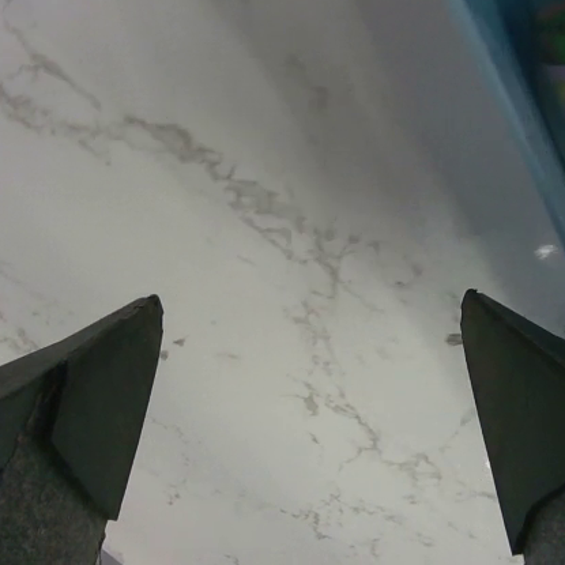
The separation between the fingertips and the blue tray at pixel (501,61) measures 3.3 in.
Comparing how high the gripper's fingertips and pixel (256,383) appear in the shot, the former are higher.
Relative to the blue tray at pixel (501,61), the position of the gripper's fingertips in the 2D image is lower.
